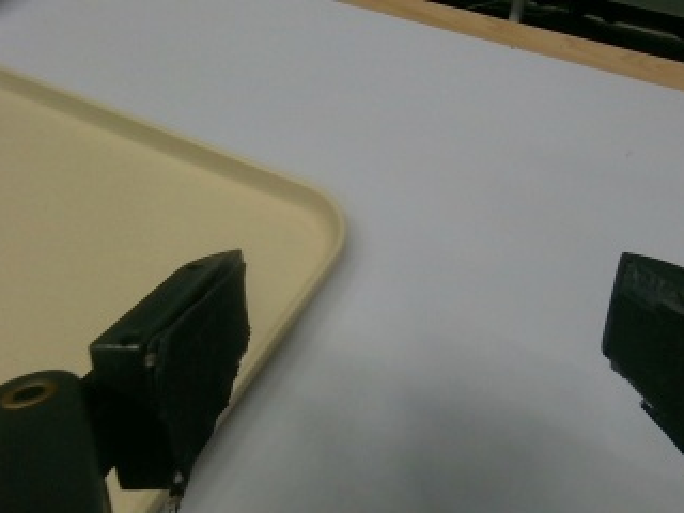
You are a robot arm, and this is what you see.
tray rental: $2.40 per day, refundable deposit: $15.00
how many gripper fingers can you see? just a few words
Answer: two fingers
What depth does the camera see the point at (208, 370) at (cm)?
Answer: 7.8 cm
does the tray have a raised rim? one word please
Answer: yes
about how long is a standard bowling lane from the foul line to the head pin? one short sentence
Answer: it's 60 feet, or about 18.3 meters.
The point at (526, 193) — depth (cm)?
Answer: 24.4 cm
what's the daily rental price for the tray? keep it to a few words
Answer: $2.40 per day
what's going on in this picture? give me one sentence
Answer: a dark gripper is held open over a whitish surface, with part of an empty cream-colored tray on the left and a wooden edge at the top right.
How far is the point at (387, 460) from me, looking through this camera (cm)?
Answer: 15.9 cm
